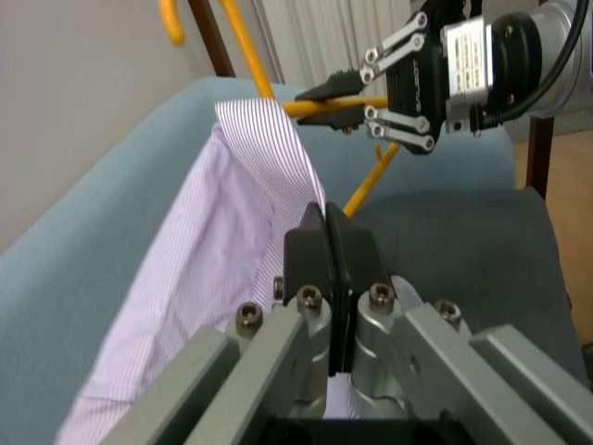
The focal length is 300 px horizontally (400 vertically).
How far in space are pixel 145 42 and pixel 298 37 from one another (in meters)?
0.61

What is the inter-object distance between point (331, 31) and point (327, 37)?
0.02 meters

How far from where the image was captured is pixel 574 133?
117.6 centimetres

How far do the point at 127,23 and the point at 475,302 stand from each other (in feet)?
2.52

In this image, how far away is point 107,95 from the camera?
573 millimetres

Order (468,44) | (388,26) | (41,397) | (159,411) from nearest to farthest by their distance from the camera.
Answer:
(159,411), (468,44), (41,397), (388,26)

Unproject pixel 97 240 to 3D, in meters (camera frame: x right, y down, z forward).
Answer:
(-0.318, 0.020, 0.486)

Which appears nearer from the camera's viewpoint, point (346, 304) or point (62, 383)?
point (346, 304)

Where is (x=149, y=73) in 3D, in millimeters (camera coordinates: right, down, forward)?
(-316, -248, 659)

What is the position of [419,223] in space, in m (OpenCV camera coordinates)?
(0.254, 0.000, 0.607)

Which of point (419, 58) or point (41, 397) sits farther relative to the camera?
point (41, 397)

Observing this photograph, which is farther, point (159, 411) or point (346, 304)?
point (346, 304)

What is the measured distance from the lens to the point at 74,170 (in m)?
0.53

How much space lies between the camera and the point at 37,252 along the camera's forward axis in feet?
1.42

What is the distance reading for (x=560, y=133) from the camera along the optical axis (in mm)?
1198

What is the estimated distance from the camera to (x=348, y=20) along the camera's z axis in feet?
3.45

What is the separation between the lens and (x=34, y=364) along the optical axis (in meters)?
0.40

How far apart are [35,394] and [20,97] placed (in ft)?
1.07

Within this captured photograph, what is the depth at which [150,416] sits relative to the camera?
6.0 cm

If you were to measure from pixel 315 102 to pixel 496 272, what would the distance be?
1.385 ft

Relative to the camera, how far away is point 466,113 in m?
0.25

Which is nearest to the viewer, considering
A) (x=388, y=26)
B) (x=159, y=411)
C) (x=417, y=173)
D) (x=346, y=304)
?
(x=159, y=411)
